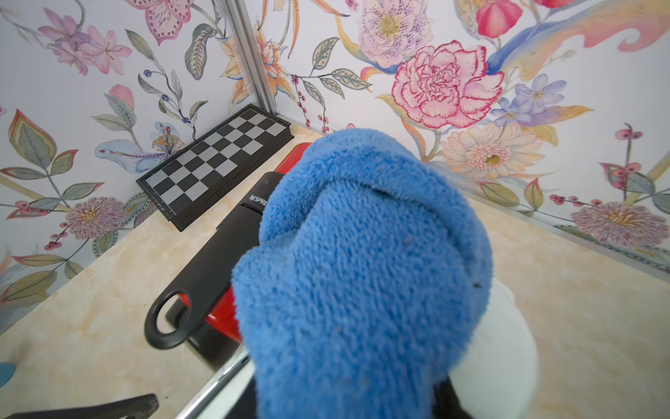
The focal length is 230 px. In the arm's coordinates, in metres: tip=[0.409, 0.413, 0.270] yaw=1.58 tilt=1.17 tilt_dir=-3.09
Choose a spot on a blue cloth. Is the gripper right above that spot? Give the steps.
Blue cloth: at (352, 213)
Spot straight below the gripper: (350, 389)
Offset right in the picture ~ 0.012 m
Offset up in the picture ~ 0.018 m
Picture right, in the arm's axes = (cos(yaw), sin(yaw)) = (cos(1.58), sin(1.58)) = (-0.009, 1.000)
Picture up, in the arm's axes = (-sin(yaw), cos(yaw)) = (-1.000, -0.009)
Move = offset right * picture right + offset up * picture up = 0.012 * (-0.009, 1.000) + 0.018 * (-1.000, -0.009) = (-0.018, 0.012) m
New position = tip + move = (0.409, 0.413) + (-0.018, 0.012) = (0.391, 0.425) m
Length of the move = sqrt((-0.018)**2 + 0.012**2) = 0.022 m
Lined up (within 0.02 m)? 0.022 >= 0.02, so no
